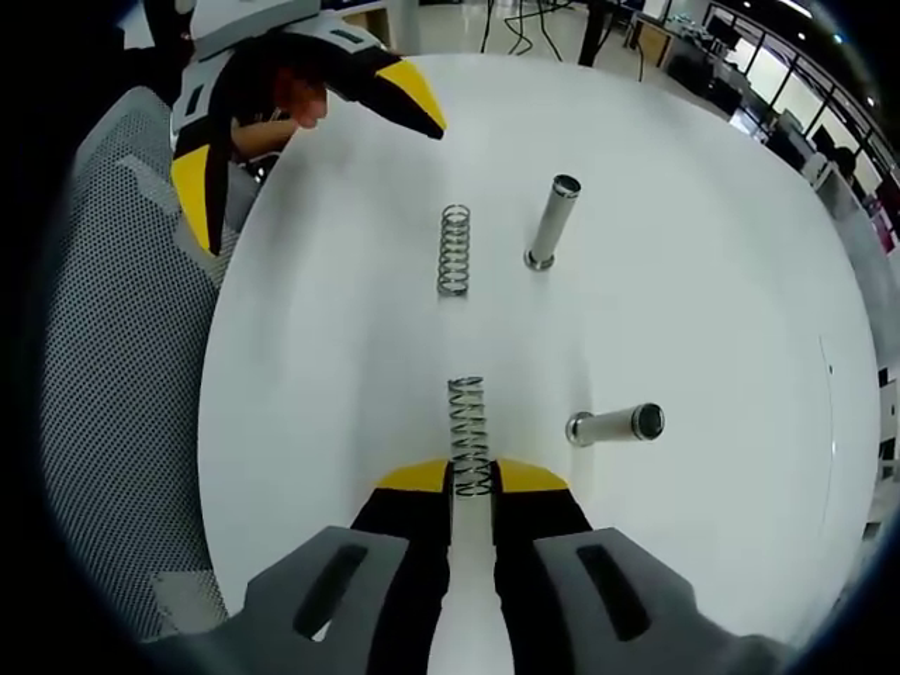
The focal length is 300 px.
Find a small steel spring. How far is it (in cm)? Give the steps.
Position in the image: (464, 393)
Opposite edges: (451, 438), (486, 435)
Size in the image = sqrt((486 - 451)^2 + (438 - 435)^2) = 35 px
Actual size: about 1.6 cm
Distance = focal length * actual size / size in the image = 300 * 1.6 / 35 = 13.7 cm
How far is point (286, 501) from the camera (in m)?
0.113
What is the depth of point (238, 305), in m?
0.151
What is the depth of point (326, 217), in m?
0.174
